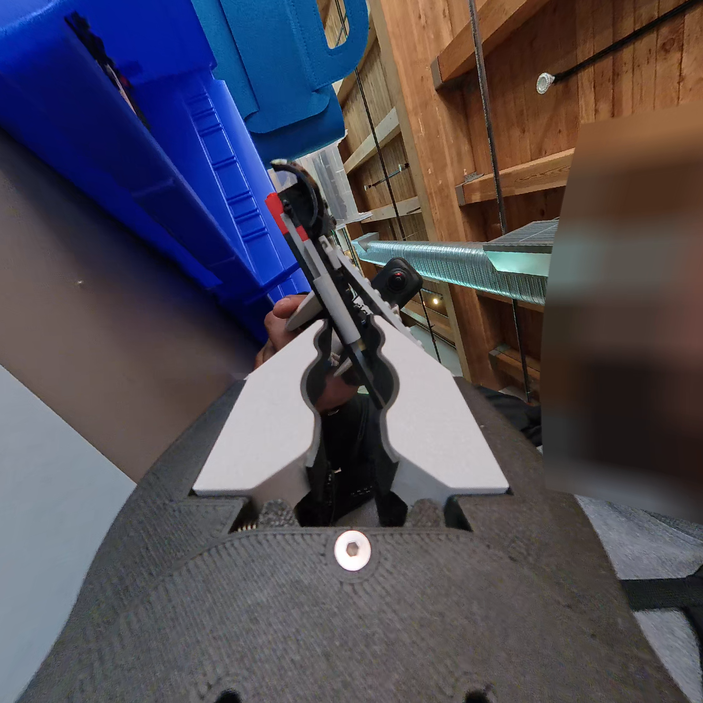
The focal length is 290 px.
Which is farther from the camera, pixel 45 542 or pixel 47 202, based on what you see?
pixel 47 202

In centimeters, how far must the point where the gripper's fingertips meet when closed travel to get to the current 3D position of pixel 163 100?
38.0

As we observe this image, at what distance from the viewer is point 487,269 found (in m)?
2.697

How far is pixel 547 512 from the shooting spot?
0.195 feet

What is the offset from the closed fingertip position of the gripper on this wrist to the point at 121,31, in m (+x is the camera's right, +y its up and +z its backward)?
(-0.224, 0.295, -0.134)

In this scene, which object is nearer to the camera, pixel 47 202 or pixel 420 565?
pixel 420 565

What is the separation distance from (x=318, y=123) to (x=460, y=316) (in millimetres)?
4162

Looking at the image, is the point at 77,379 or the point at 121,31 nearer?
the point at 77,379

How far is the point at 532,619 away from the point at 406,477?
31 mm

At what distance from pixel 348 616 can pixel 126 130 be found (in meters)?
0.182

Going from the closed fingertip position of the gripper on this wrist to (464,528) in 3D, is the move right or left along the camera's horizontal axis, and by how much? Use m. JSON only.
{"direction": "right", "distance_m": 0.022}

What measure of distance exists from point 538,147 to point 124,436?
3.759 meters

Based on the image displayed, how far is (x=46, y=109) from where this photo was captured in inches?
4.28

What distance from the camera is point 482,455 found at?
0.071 meters

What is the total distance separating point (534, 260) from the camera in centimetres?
200.7

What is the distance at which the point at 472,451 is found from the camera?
7.2 centimetres

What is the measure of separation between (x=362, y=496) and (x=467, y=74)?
443.7cm

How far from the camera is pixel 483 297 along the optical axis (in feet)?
13.783

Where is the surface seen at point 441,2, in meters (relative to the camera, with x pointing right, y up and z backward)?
(0.922, 3.580, -3.024)

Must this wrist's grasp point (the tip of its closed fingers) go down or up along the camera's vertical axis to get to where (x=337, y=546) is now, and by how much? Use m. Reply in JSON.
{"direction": "down", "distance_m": 0.050}

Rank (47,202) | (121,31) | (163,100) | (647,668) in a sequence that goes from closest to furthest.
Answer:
(647,668) < (47,202) < (121,31) < (163,100)

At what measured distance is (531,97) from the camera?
8.593ft

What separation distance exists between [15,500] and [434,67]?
4434 millimetres

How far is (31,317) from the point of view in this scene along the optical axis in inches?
3.88

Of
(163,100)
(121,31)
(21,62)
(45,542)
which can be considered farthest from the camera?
(163,100)

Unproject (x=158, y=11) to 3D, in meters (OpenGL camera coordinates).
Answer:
(-0.188, 0.332, -0.287)

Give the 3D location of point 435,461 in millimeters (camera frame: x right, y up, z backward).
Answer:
(20, -26, -69)
